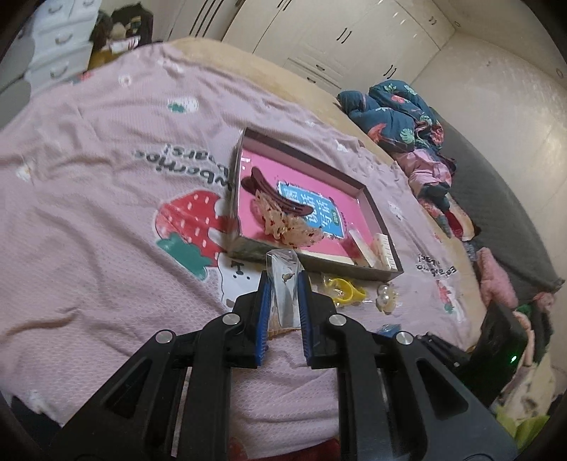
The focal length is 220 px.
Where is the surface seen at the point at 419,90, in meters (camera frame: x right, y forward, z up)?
(1.830, 2.092, 1.816)

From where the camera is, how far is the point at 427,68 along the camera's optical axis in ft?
6.34

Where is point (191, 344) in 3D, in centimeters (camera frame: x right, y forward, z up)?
(-3.3, 6.6, -4.3)

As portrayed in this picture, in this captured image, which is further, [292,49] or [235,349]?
[292,49]

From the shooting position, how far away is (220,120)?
34.8cm

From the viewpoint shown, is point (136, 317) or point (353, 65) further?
point (353, 65)

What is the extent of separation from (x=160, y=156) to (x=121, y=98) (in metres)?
0.17

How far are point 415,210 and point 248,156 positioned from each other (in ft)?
2.10

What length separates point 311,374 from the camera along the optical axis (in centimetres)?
18.3

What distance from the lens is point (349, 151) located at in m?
0.67

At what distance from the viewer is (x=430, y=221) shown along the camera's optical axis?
0.83 metres

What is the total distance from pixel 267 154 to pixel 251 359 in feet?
1.18

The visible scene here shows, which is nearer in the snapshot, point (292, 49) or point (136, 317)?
point (136, 317)

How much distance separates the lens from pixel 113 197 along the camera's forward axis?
7.01 inches

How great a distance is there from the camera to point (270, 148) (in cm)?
37.4

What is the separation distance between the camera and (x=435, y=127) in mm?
1159

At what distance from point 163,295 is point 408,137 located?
1.36 m

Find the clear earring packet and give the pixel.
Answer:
(284,280)
